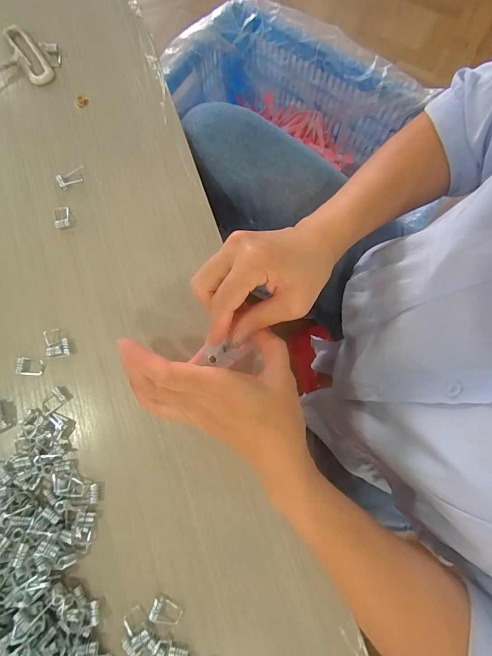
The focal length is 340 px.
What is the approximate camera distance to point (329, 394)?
0.44 metres

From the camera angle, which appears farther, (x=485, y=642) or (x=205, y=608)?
(x=205, y=608)

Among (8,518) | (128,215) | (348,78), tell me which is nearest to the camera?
(8,518)

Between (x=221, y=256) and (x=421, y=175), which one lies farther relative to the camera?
(x=421, y=175)

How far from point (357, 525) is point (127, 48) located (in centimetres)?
49.2

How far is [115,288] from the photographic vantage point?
30.8 cm

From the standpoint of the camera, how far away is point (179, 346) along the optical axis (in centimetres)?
29.8

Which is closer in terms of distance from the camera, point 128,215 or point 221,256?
point 221,256

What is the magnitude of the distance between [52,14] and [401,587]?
619mm

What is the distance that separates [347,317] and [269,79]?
81.0 cm

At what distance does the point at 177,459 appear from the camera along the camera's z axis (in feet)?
0.93

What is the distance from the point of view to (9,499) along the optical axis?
0.27 metres

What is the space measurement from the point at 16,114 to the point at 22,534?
0.39 m

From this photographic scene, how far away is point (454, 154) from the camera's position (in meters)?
0.28

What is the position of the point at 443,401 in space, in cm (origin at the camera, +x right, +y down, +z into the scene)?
(13.8, 5.1, 24.4)

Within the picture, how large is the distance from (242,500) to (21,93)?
45.2 centimetres

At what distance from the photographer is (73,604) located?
0.26 metres

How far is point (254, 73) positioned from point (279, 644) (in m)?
1.10

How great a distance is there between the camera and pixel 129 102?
339 millimetres

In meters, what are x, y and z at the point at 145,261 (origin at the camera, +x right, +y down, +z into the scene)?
(-0.095, -0.063, 0.312)

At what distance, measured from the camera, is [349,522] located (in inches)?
9.26

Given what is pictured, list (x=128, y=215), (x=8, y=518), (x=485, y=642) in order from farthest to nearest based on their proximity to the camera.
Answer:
(x=128, y=215) > (x=8, y=518) > (x=485, y=642)

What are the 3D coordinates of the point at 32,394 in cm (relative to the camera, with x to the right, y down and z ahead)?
(-18.5, 5.7, 29.0)
